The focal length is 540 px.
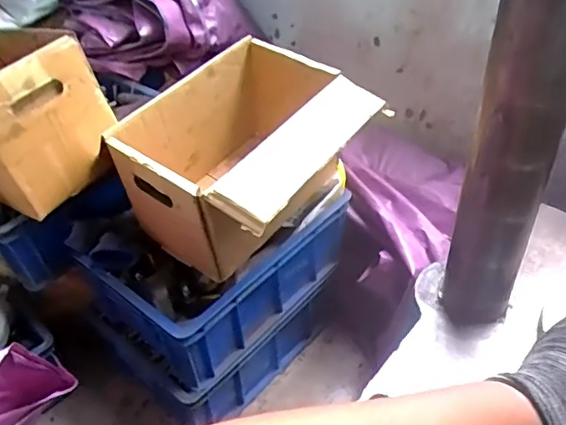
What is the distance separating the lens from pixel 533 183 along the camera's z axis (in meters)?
0.430

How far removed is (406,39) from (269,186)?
58.1cm

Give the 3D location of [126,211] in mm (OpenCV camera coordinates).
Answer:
(-262, -2, 906)

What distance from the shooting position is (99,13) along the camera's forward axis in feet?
3.661

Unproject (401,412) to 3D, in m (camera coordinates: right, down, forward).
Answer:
(0.067, 0.113, 0.304)

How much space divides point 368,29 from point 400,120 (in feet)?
0.671

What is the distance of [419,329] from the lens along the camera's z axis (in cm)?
53.1

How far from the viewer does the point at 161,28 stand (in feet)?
3.355

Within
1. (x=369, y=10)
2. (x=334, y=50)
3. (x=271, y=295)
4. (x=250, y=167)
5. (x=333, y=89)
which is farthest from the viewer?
(x=334, y=50)

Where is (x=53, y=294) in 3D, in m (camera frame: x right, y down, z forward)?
(-0.426, 0.153, 1.004)

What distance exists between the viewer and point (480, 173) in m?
0.441

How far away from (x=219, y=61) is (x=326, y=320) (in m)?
0.510

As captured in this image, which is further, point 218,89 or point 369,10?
point 369,10

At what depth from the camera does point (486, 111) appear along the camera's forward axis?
1.346ft

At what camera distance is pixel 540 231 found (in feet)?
2.021

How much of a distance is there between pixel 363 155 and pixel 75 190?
0.533 m

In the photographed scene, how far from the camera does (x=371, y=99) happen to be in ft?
2.517

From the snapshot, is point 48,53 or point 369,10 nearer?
point 48,53

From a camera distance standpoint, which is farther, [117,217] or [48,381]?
[117,217]

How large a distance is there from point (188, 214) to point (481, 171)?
1.357 ft

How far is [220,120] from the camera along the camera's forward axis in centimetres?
93.0

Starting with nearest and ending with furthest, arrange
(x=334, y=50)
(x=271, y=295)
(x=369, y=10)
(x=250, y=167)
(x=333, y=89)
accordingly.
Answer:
1. (x=250, y=167)
2. (x=333, y=89)
3. (x=271, y=295)
4. (x=369, y=10)
5. (x=334, y=50)

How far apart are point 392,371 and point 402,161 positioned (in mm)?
647
